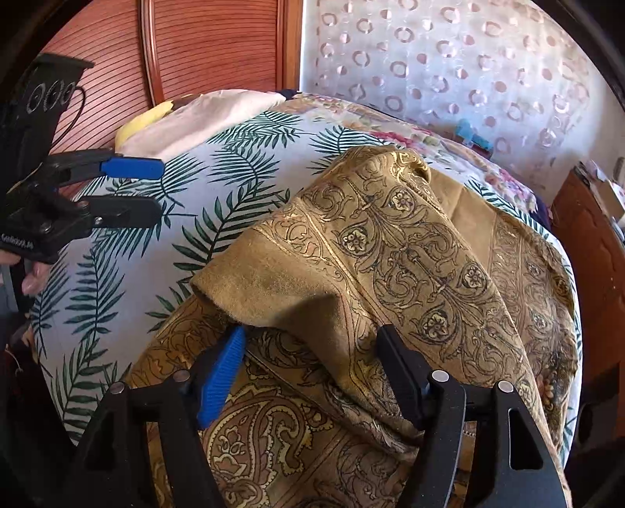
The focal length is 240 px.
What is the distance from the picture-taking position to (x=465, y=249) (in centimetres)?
13.2

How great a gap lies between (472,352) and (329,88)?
7.365 ft

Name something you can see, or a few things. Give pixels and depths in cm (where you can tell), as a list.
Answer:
- wooden sliding door (195, 51)
- cloth (390, 250): 13.9 cm

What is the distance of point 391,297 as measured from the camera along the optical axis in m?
0.12

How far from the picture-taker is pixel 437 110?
1350mm

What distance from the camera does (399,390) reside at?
0.254 feet

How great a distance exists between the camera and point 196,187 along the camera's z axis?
0.713ft

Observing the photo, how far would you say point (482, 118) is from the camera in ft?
3.86

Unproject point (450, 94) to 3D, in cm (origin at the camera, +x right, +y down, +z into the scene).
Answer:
(101.3, -125.5, 120.6)

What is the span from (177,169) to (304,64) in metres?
2.17

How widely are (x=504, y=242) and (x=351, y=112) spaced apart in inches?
44.52

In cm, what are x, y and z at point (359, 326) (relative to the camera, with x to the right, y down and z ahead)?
(2.4, 2.8, 11.4)

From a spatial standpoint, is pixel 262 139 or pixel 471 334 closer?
pixel 471 334

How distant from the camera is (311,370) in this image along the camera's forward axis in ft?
0.36

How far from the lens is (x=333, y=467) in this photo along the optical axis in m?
0.09

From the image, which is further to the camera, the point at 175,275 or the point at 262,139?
the point at 262,139

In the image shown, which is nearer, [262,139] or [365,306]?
[365,306]
